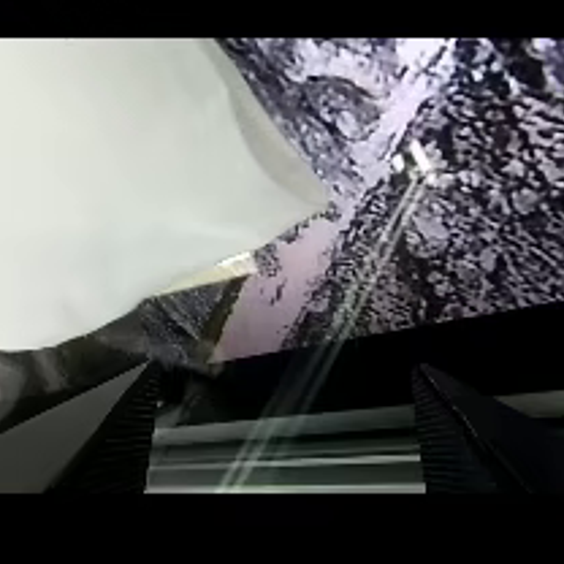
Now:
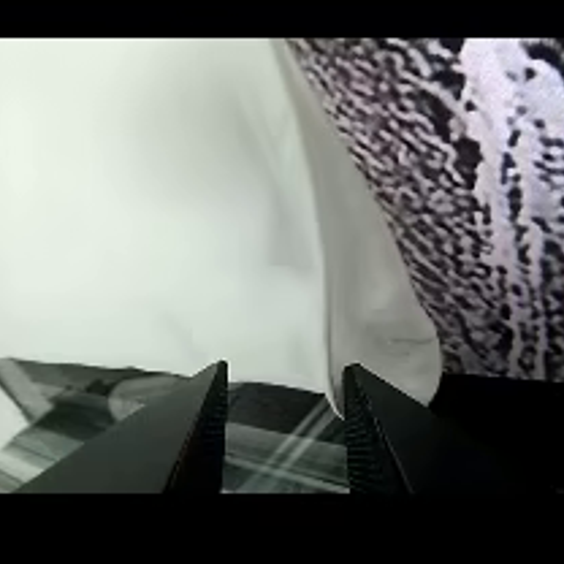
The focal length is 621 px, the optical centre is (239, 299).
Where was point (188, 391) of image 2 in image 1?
on the gripper
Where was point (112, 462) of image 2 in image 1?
on the gripper
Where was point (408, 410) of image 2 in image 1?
on the gripper
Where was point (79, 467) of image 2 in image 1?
on the gripper
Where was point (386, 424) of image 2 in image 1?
on the gripper
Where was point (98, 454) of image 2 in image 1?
on the gripper
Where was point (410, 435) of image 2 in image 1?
on the gripper
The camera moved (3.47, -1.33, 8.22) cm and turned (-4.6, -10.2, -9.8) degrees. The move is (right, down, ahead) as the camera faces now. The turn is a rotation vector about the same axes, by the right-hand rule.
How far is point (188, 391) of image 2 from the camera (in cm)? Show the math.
In image 1: it moves with the camera, so can't triangulate
Estimated depth ≈ 14.6 cm
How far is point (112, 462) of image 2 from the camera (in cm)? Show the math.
In image 1: it moves with the camera, so can't triangulate
Estimated depth ≈ 11.3 cm
